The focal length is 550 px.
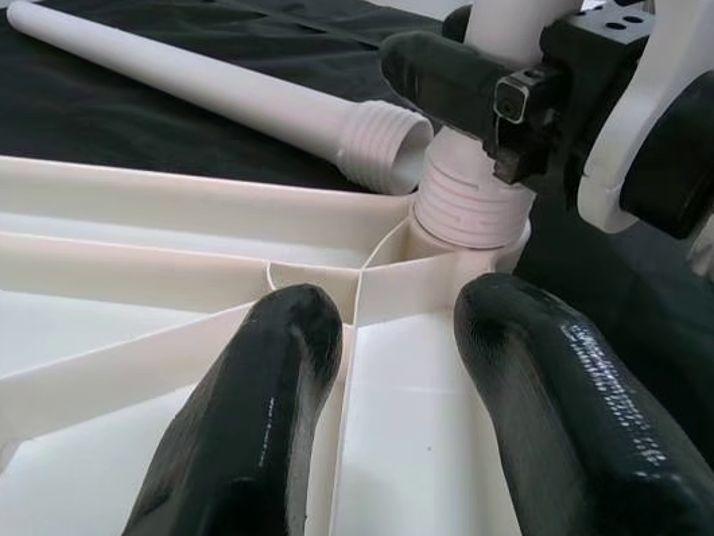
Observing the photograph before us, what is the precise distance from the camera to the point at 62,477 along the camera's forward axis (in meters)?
0.156

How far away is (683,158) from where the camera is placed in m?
0.136

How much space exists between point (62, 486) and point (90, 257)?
0.087 meters

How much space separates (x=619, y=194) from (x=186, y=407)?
0.131 metres

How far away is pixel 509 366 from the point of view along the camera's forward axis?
0.252ft

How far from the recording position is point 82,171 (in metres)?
0.220

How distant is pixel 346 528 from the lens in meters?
0.145

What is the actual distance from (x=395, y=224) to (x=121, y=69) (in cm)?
22.6

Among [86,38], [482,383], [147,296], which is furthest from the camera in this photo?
[86,38]

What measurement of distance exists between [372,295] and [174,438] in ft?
0.488

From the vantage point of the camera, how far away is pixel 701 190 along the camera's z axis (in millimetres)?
135

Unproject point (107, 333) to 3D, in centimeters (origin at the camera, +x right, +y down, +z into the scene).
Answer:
(-9.3, 2.4, 19.7)

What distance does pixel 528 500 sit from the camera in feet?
0.226

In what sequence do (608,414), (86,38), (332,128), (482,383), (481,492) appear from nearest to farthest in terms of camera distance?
(608,414) → (482,383) → (481,492) → (332,128) → (86,38)

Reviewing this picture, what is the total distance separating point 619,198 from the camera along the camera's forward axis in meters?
0.151

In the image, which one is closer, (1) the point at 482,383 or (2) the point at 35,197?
(1) the point at 482,383

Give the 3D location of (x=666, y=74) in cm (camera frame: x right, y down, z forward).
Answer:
(7.6, -4.7, 13.3)

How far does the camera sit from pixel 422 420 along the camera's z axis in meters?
0.175

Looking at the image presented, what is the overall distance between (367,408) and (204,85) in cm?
22.2

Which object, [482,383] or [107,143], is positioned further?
[107,143]

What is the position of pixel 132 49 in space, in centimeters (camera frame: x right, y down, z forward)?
(-14.4, -14.0, 34.0)

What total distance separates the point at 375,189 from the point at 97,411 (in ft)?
0.516

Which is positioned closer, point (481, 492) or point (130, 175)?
point (481, 492)
